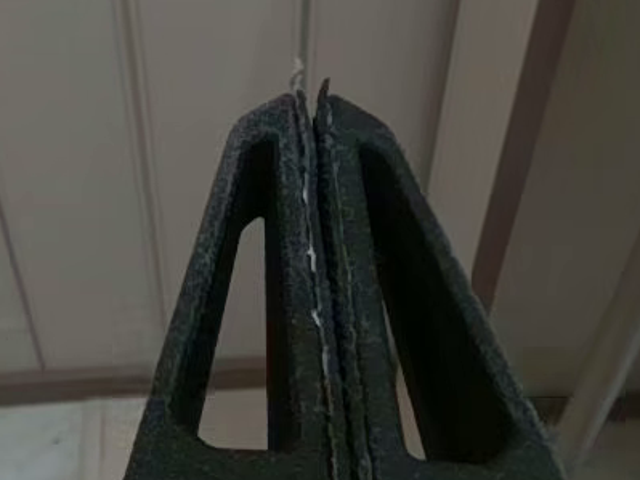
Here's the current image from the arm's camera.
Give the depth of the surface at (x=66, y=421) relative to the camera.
41.7 in
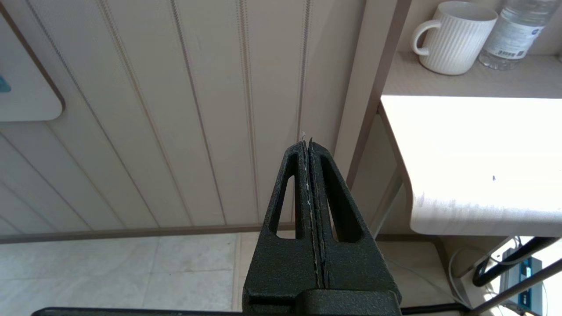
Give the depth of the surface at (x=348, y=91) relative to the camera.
26.0 in
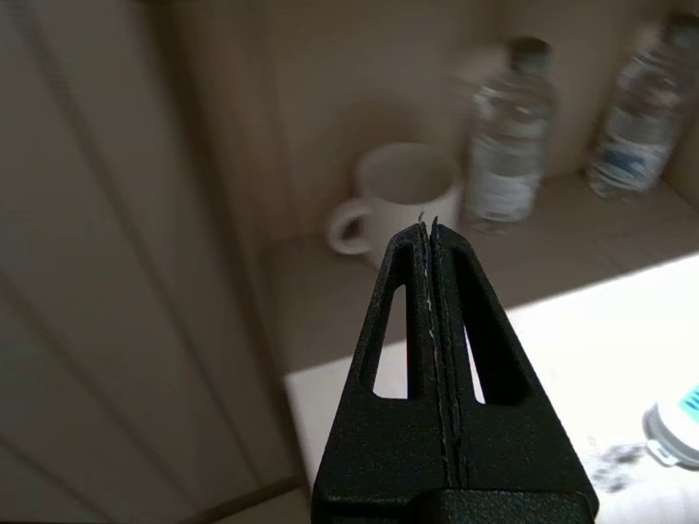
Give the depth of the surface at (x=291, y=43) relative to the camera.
15.1 in
